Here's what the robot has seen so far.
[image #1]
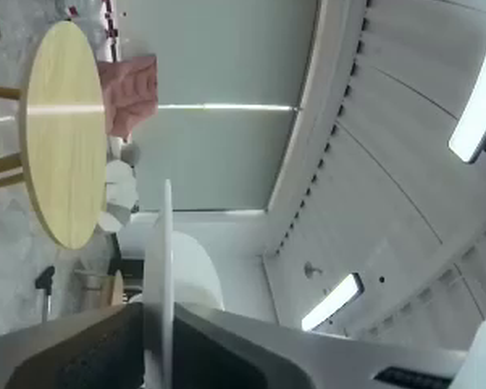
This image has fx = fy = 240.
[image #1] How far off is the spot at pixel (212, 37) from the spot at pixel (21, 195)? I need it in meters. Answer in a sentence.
Taking depth into account, the spot at pixel (21, 195) and the spot at pixel (212, 37) are 2.15 m apart.
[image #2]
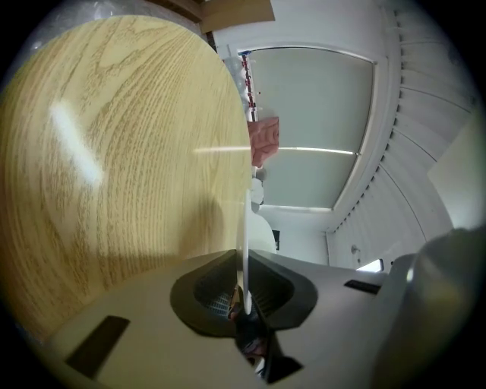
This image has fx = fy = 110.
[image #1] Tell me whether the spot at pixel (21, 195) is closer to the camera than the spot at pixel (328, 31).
Yes.
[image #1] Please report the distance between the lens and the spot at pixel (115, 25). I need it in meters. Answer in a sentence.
The photo places the spot at pixel (115, 25) at a depth of 1.71 m.
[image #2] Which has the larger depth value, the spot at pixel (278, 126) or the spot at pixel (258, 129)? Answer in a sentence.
Comparing the spot at pixel (278, 126) with the spot at pixel (258, 129), the object at greater depth is the spot at pixel (278, 126).
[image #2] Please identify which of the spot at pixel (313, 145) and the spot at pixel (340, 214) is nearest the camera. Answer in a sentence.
Comparing how far the spot at pixel (313, 145) and the spot at pixel (340, 214) are from the camera, the nearer is the spot at pixel (313, 145).
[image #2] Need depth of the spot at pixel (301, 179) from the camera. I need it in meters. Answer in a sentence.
Along the camera's viewing axis, the spot at pixel (301, 179) is 2.32 m out.
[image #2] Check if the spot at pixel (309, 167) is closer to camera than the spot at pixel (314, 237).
Yes.
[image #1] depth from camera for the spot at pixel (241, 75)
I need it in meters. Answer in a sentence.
In camera coordinates, the spot at pixel (241, 75) has a depth of 2.45 m.
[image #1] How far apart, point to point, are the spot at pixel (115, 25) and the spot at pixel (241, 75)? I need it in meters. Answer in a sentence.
The straight-line distance between the spot at pixel (115, 25) and the spot at pixel (241, 75) is 1.35 m.
